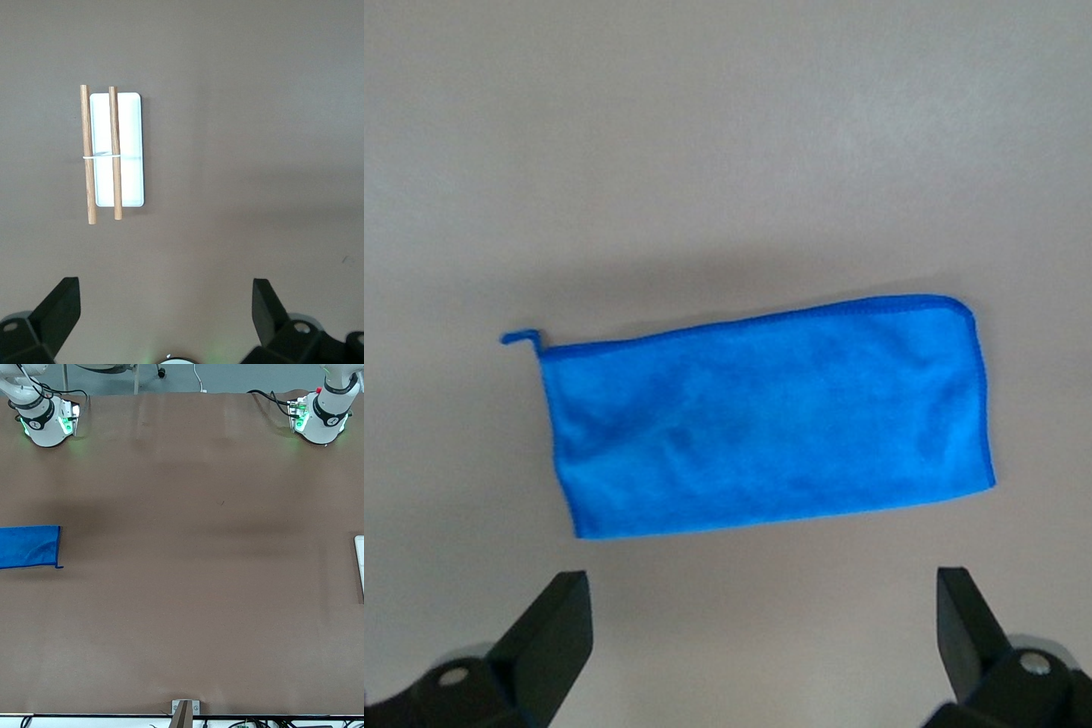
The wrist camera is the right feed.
Check the length of the towel located at (770, 423). Answer in centimeters. Just the number.
Answer: 29.7
